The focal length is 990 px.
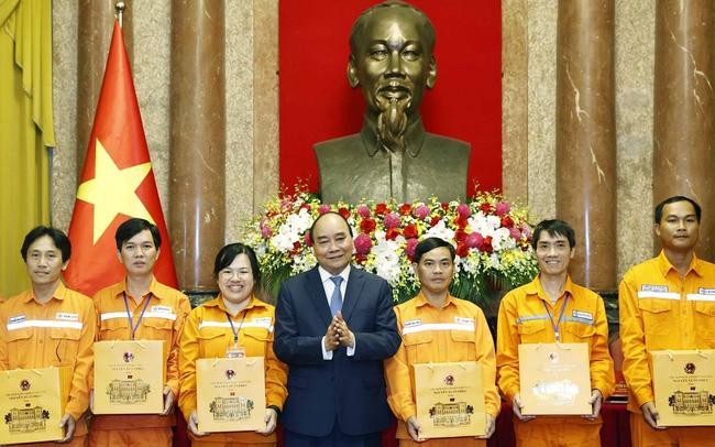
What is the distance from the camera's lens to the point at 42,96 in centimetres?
730

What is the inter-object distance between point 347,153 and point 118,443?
2.80m

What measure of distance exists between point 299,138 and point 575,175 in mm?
2176

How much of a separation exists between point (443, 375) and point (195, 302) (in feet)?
9.87

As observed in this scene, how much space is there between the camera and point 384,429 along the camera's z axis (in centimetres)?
495

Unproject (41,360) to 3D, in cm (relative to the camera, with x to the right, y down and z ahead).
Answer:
(-161, 70, 505)

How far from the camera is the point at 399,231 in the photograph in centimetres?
604

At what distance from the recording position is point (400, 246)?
19.6 ft

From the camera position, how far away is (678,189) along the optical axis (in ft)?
23.4

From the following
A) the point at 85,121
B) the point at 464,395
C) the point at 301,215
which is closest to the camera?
the point at 464,395

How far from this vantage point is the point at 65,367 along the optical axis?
4945 millimetres

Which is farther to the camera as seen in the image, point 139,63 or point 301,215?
point 139,63

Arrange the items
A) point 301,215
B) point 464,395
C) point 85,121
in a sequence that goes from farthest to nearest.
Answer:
point 85,121, point 301,215, point 464,395

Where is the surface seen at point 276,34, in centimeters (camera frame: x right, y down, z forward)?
(-65, -151, 798)

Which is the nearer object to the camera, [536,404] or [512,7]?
[536,404]

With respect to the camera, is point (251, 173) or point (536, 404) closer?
point (536, 404)

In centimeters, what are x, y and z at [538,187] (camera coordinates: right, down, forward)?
(142, -28, 780)

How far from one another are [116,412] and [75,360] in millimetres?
398

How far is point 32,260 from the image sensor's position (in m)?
5.16

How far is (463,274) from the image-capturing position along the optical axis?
19.8 ft

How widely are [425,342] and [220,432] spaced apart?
3.59 ft

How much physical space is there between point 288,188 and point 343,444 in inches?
134

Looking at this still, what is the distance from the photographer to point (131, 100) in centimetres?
689
